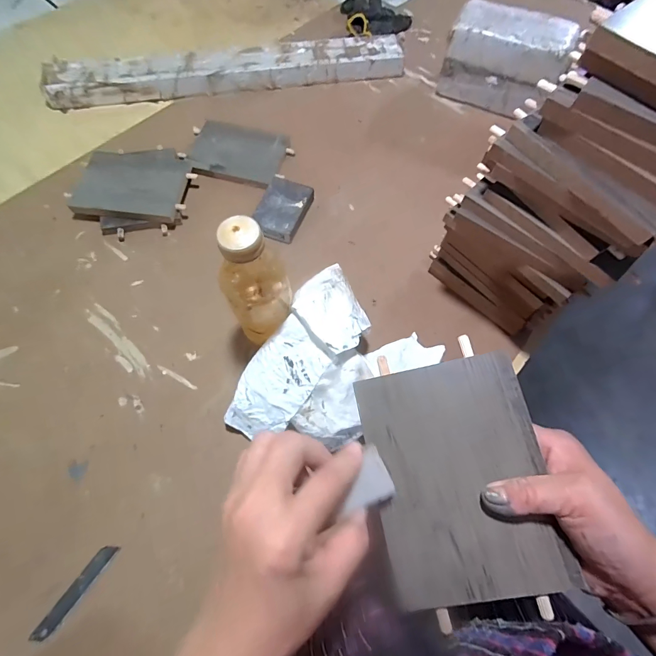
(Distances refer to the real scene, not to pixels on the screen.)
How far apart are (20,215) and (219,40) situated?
55.2 cm

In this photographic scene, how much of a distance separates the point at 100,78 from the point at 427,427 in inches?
31.96

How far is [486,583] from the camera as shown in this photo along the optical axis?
0.237m

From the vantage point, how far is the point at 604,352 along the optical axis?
1.587m

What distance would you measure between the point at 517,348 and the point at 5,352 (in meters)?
0.690

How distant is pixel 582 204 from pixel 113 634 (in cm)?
61.5

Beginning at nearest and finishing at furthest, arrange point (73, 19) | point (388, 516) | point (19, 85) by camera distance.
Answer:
point (388, 516)
point (19, 85)
point (73, 19)

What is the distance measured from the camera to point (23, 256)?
54.4cm

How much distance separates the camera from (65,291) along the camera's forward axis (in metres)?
0.517

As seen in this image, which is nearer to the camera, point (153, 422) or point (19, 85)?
point (153, 422)

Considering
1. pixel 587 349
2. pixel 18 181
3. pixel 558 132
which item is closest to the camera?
pixel 558 132

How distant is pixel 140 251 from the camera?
55.3 centimetres

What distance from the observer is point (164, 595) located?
0.387 metres

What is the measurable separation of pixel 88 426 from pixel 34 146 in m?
0.524

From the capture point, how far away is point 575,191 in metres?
0.320

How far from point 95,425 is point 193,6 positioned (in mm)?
933

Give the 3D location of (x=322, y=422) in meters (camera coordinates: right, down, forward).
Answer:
(-0.006, 0.106, 0.407)

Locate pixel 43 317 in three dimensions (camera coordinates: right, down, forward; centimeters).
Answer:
(-39.0, -1.4, 50.0)

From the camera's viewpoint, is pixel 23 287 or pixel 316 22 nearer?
pixel 23 287

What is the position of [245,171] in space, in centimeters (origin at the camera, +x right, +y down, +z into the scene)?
(-13.9, -26.2, 61.1)

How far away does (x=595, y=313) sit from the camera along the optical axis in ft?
5.222

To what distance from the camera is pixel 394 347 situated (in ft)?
1.614

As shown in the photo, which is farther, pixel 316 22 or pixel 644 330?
pixel 644 330
